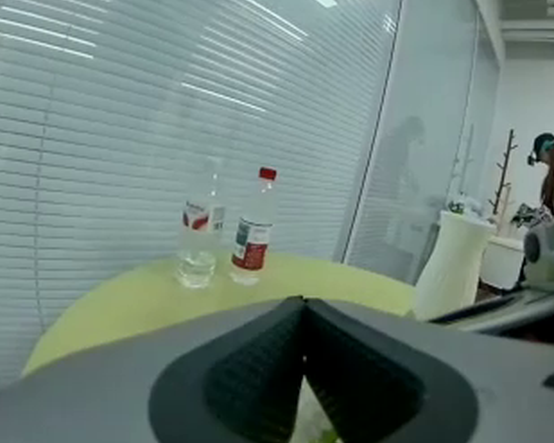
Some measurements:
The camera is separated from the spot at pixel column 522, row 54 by one hundred eighty-six centimetres.
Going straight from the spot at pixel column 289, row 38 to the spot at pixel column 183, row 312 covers sixty-six centimetres.
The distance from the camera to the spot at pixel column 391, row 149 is one hundred one centimetres.
